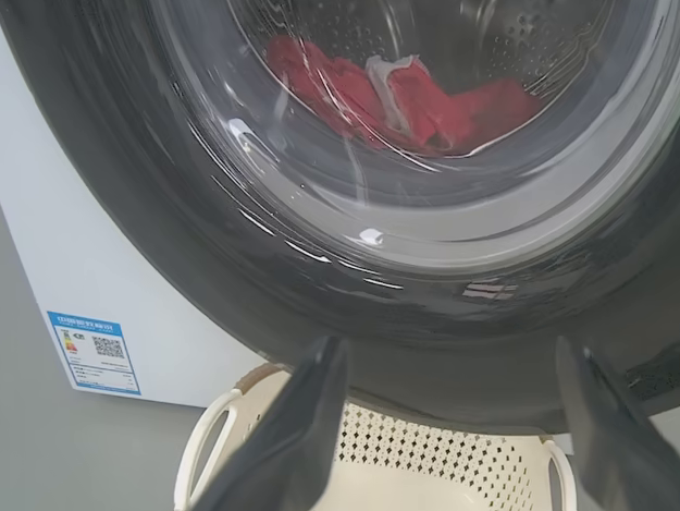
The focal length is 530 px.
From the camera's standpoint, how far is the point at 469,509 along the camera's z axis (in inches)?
21.50

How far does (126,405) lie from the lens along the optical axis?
649 millimetres

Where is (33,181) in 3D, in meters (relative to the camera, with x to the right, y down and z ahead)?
(-0.224, -0.053, 0.453)

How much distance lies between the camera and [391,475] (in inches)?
22.81

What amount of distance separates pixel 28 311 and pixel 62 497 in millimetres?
278

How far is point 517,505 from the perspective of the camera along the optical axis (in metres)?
0.475

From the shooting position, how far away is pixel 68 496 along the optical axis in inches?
22.08

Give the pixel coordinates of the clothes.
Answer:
[409, 105]

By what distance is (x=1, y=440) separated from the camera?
1.990 feet

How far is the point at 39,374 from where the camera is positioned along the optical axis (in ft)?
2.228

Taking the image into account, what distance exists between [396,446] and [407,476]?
0.143 feet

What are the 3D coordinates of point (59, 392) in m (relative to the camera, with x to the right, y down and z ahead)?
(-0.311, 0.157, 0.658)

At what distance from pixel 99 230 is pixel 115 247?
0.061 ft

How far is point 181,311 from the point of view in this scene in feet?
1.703

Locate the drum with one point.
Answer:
(534, 25)
